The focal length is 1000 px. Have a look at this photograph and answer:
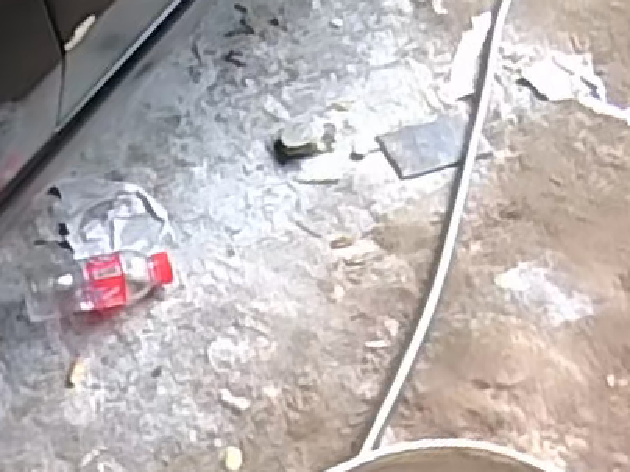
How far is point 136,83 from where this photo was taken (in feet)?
3.697

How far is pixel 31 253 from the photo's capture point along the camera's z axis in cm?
96.8

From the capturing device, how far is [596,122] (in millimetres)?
1146

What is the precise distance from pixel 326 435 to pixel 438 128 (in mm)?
399

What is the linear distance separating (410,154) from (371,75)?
0.136m

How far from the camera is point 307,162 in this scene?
3.542 feet

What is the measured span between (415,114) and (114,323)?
1.376 ft

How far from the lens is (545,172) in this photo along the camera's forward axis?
3.548 feet

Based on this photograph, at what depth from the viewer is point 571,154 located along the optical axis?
1.108 metres

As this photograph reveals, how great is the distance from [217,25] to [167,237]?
32.9 cm

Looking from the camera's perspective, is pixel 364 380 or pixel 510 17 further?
pixel 510 17

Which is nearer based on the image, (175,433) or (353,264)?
(175,433)

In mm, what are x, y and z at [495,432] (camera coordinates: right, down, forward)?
(153, 167, 882)

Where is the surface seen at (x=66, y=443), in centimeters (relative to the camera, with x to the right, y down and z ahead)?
(-21.6, 17.9, 86.7)

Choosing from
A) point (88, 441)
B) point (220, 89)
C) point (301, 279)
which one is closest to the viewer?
point (88, 441)

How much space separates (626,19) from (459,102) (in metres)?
0.287

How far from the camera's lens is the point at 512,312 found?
954mm

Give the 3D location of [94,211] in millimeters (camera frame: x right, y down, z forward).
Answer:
(-227, -26, 1012)

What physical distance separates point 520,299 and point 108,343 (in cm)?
39.0

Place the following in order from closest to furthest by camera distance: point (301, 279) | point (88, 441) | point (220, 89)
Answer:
point (88, 441), point (301, 279), point (220, 89)

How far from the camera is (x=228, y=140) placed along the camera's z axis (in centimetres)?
109.0

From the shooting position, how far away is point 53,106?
62.4 centimetres
